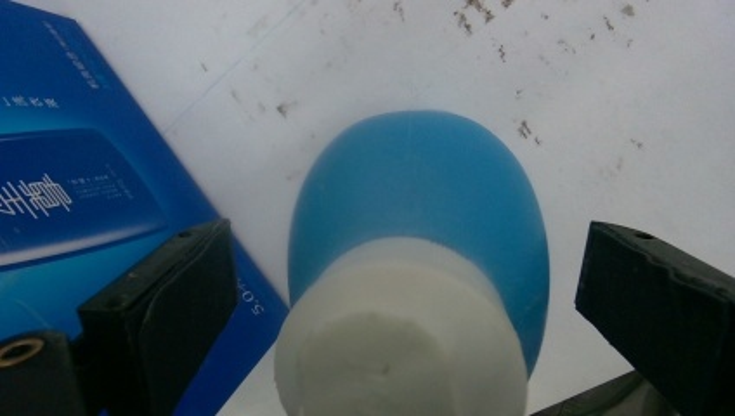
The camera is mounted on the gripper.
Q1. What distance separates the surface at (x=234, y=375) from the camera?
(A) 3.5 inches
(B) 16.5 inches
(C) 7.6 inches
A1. C

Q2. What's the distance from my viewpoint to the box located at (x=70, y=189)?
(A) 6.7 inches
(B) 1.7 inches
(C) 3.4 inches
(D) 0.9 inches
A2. A

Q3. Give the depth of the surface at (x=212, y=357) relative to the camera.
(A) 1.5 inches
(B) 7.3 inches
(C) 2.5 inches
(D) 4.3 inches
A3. B

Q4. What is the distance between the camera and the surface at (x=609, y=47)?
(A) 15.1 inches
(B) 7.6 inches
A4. B

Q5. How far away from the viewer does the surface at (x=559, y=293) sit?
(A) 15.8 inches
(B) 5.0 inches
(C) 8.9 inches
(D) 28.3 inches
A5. C

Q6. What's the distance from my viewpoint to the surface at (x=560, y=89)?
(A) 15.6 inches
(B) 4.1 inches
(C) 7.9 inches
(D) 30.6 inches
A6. C

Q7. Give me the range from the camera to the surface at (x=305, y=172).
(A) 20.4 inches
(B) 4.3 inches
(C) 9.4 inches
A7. C

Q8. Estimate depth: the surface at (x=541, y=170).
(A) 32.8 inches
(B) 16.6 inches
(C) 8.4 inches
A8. C

